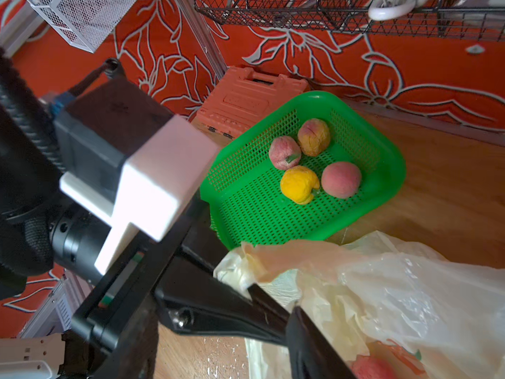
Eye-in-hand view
To center the gripper on the green basket near (254,216), go left or right?
right
Need to know: does aligning with the yellow fruit near (299,183) require a leftward move of the jaws? Yes or no?
no
Along the approach direction, how far is the green basket near (254,216) past the fingertips?
38.9 centimeters
Compute the distance along the gripper's forward axis from the finger tips to the yellow fruit near (299,183).
34.4 centimeters
